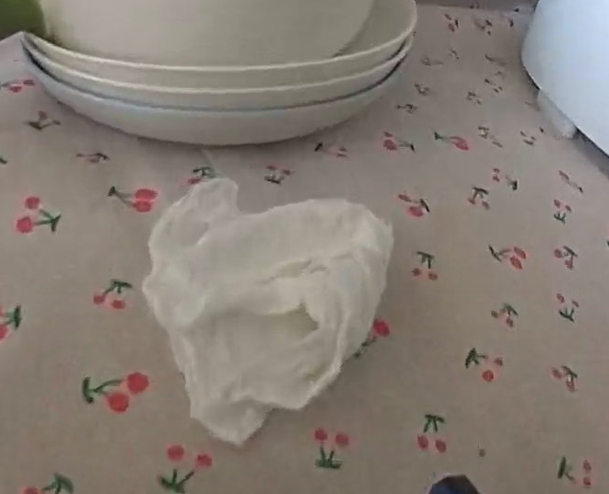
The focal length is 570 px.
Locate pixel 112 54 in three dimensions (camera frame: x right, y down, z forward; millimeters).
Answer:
(-64, -69, 182)

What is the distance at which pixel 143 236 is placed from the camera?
0.178 metres

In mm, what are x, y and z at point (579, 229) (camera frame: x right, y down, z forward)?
(127, -12, 239)

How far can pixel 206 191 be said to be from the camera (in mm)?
161

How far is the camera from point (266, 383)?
13.8cm

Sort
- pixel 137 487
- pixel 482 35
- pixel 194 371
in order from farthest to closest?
pixel 482 35 > pixel 194 371 > pixel 137 487

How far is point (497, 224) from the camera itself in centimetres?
22.2

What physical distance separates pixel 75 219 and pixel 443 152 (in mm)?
160

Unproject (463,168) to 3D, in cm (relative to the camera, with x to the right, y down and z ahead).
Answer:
(7.1, -3.6, 24.4)

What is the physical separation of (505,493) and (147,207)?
0.475 feet

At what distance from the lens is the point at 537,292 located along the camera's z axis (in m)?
0.200

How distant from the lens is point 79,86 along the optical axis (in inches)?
7.34

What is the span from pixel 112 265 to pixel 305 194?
7.6cm

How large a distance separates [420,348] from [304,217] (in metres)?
0.055

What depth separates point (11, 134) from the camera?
195 mm

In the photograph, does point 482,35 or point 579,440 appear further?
point 482,35

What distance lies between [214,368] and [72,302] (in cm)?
4.8

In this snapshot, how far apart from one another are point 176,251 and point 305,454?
0.214 ft

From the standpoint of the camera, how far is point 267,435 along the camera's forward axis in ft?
0.461

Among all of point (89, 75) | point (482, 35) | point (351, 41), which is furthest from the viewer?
point (482, 35)

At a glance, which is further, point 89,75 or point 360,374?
point 89,75

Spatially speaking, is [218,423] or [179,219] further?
[179,219]

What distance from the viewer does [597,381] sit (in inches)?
6.99
